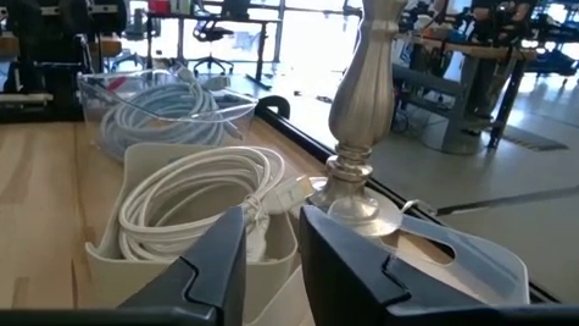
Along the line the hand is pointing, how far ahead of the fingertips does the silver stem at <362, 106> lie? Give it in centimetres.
26.0 cm.
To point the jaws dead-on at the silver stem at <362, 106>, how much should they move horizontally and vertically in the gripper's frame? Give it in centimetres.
Right by 9.6 cm; down by 2.6 cm.
